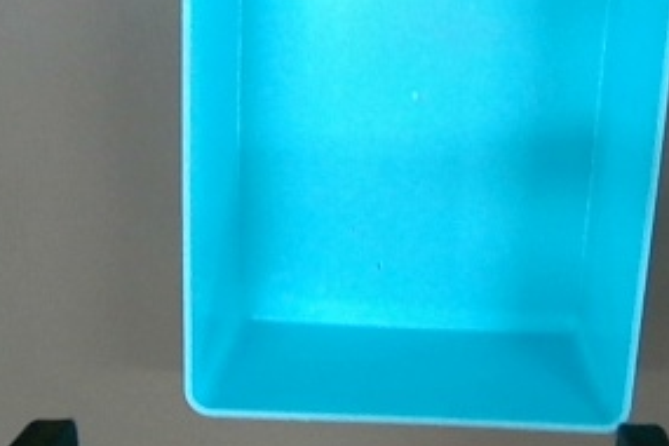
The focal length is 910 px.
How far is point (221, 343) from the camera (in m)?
0.544
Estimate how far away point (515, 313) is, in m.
0.590
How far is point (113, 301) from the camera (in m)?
0.585
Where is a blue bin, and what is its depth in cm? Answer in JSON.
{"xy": [212, 125], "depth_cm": 50.0}
